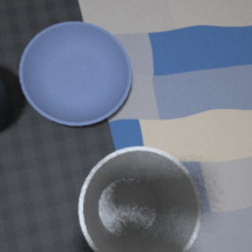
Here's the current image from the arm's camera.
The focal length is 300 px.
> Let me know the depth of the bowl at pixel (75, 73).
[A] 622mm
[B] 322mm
[B]
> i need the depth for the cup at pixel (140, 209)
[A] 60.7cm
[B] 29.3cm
[B]
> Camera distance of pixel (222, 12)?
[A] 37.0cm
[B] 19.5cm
[A]
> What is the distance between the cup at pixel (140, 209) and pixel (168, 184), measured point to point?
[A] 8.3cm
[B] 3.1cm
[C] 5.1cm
[C]
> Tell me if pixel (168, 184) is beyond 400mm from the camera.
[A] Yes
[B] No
[B]
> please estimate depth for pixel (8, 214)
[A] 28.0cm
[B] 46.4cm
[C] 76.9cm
[A]
